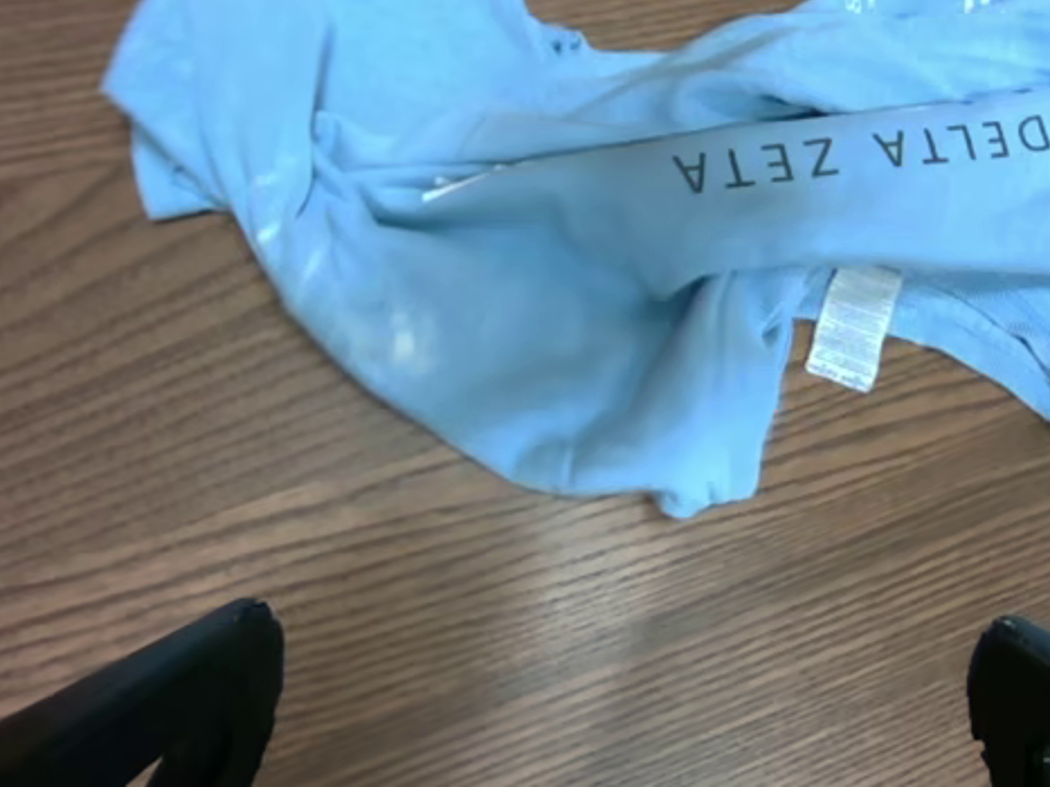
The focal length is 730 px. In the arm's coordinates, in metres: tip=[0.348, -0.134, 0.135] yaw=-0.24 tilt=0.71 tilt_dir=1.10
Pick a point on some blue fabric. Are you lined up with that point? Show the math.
Blue fabric: pixel (551, 216)
Where the gripper would land, going straight down: (542, 591)
Gap right in the image ≈ -0.003 m
Gap up in the image ≈ 0.119 m
Image right, in the arm's axes = (cos(yaw), sin(yaw)) = (cos(-0.24), sin(-0.24)) = (0.971, -0.238)
Image up, in the arm's axes = (-sin(yaw), cos(yaw)) = (0.238, 0.971)
Move = gap right * image right + gap up * image up = -0.003 * (0.971, -0.238) + 0.119 * (0.238, 0.971) = (0.025, 0.116) m
Goal = tip + move = (0.348, -0.134) + (0.025, 0.116) = (0.373, -0.018) m
Distance to move = sqrt(0.025^2 + 0.116^2) = 0.119 m
Lined up (within 0.02 m)? 0.119 >= 0.02, so no
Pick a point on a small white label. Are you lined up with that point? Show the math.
Small white label: pixel (851, 329)
Where the gripper would land, going straight down: (542, 591)
Gap right in the image ≈ 0.111 m
Gap up in the image ≈ 0.094 m
Image right, in the arm's axes = (cos(yaw), sin(yaw)) = (cos(-0.24), sin(-0.24)) = (0.971, -0.238)
Image up, in the arm's axes = (-sin(yaw), cos(yaw)) = (0.238, 0.971)
Move = gap right * image right + gap up * image up = 0.111 * (0.971, -0.238) + 0.094 * (0.238, 0.971) = (0.130, 0.065) m
Goal = tip + move = (0.348, -0.134) + (0.130, 0.065) = (0.478, -0.069) m
Distance to move = sqrt(0.130^2 + 0.065^2) = 0.145 m
Lined up (within 0.02 m)? 0.145 >= 0.02, so no
